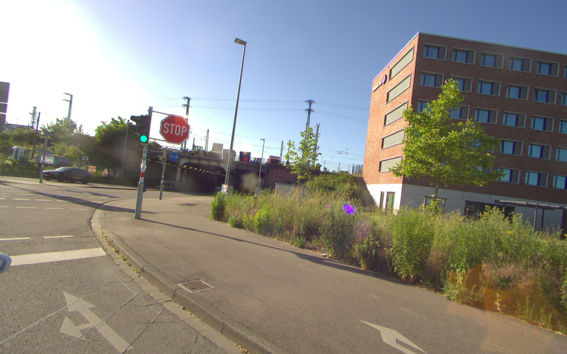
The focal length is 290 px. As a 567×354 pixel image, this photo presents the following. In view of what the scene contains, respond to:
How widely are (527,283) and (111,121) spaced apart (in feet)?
185

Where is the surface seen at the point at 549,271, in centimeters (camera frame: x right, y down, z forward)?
(457, 144, 503)

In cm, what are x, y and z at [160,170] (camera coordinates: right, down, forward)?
(-2348, -266, 5516)

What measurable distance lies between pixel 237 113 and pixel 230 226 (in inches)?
319

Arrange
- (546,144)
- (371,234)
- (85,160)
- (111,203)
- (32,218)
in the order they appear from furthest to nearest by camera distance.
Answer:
(85,160) > (546,144) > (111,203) > (32,218) > (371,234)

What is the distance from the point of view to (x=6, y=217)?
692 centimetres

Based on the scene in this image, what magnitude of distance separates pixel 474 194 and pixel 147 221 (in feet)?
112

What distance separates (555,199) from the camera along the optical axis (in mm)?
32442

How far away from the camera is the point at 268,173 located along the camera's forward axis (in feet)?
155

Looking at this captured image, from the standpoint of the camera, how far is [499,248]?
6.02 metres

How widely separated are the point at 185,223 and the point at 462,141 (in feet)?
32.1

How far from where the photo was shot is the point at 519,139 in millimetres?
32320

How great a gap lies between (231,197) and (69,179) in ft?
84.3

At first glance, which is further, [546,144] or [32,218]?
[546,144]

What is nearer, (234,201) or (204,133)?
(204,133)

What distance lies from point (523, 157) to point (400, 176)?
29.2 meters

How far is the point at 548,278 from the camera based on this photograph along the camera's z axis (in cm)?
503

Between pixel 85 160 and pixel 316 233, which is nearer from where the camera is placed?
pixel 316 233

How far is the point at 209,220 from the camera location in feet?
32.9

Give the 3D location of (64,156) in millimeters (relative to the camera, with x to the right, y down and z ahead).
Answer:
(-32155, -4018, 42479)

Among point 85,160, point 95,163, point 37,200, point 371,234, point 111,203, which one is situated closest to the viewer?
point 371,234

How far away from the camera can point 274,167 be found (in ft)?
154

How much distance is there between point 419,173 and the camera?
39.5ft
